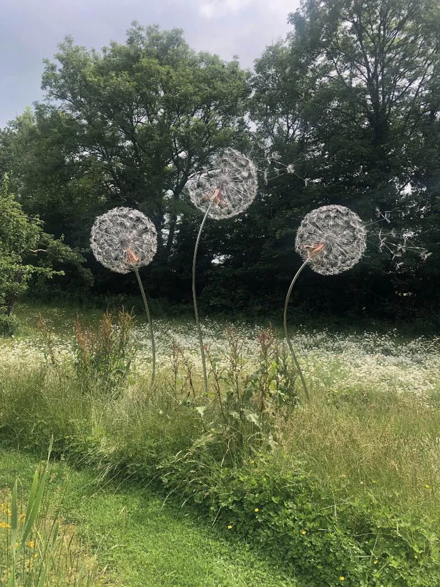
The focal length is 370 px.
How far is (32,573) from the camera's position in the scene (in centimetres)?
187

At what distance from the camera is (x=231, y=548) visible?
2637mm

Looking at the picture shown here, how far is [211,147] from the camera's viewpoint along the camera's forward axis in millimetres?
17500

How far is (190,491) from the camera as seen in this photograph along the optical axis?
122 inches

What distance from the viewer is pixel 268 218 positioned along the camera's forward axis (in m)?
15.6

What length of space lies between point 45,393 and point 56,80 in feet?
63.6

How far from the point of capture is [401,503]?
8.76ft

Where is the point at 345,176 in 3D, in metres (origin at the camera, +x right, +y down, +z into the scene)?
(4.95, -4.59, 14.48)

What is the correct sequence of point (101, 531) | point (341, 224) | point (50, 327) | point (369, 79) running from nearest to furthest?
point (101, 531)
point (341, 224)
point (50, 327)
point (369, 79)

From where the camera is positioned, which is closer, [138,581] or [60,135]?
[138,581]

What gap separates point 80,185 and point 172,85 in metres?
7.54

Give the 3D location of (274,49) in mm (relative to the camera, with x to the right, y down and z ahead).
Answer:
(2481, -11047, 16672)

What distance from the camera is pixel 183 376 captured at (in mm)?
5348

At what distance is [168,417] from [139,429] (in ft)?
0.99

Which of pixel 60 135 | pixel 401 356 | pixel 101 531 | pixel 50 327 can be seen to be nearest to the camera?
pixel 101 531

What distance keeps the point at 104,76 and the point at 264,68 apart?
774 cm

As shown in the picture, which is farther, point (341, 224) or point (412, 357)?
point (412, 357)

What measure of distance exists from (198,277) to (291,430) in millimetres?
15229

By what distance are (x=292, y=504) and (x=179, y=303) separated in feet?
50.3

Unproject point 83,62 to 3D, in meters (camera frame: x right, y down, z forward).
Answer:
(-6.86, -11.56, 18.45)

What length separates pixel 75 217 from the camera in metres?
18.9

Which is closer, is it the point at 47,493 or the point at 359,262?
the point at 47,493

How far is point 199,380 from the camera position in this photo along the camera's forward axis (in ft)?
18.4
